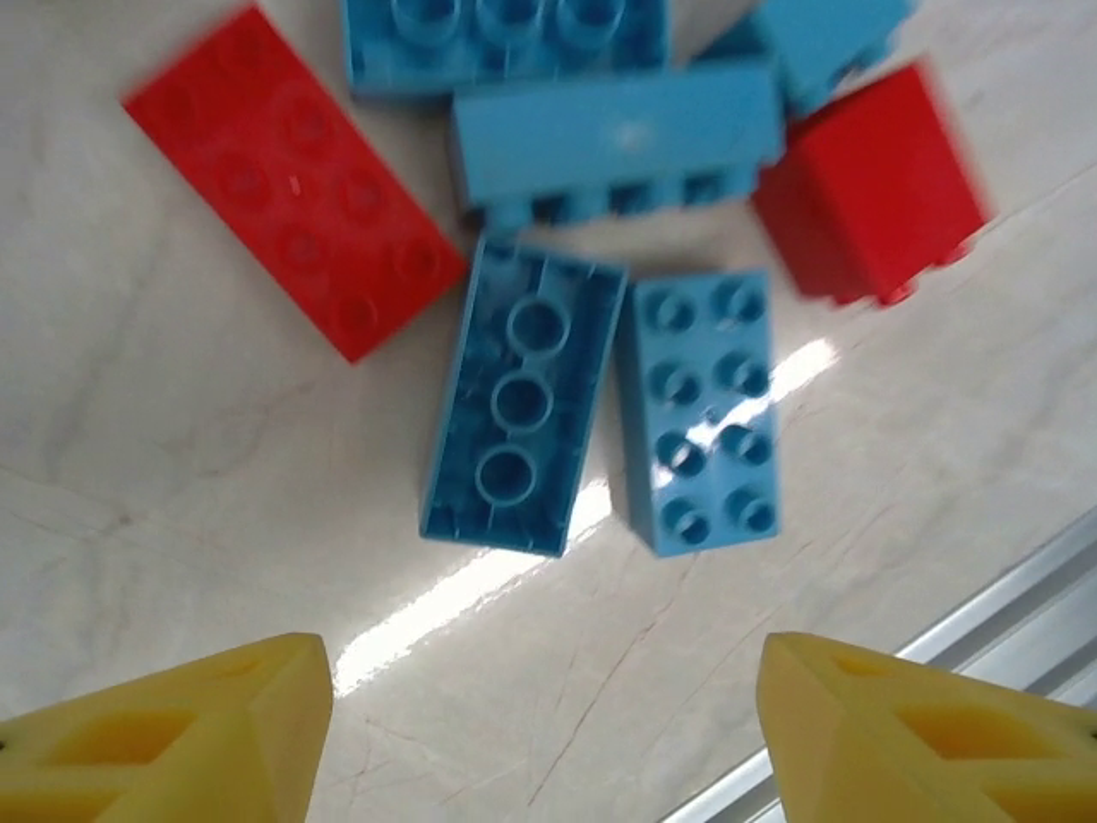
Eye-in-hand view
Prompt: Left or right: which way does the studded blue brick at 703,412 travel to reach the upturned blue brick at 515,420 in this shot?
Response: left

Prompt: width of the studded blue brick at 703,412 more than 6.5 centimetres? (yes/no)
Response: No

Prompt: Is the upturned blue brick at 515,420 narrow enough for the fingers, given they open to 1 centimetre? (yes/no)
Response: No

